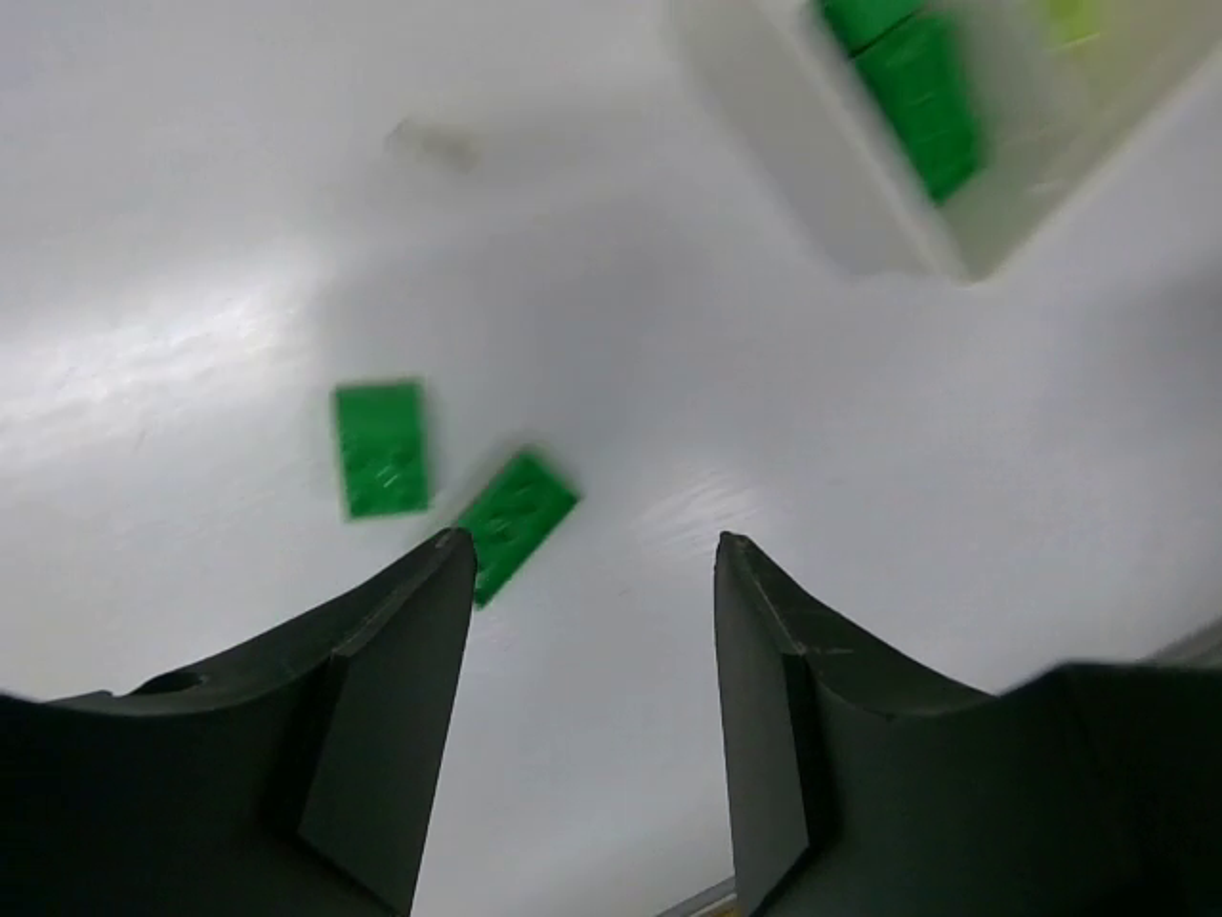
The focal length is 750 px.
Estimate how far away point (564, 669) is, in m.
0.343
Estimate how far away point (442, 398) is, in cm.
29.8
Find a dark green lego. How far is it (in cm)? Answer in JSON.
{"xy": [527, 497], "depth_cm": 30.6}
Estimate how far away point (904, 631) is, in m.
0.401
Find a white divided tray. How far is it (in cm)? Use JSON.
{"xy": [1058, 106], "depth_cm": 28.3}
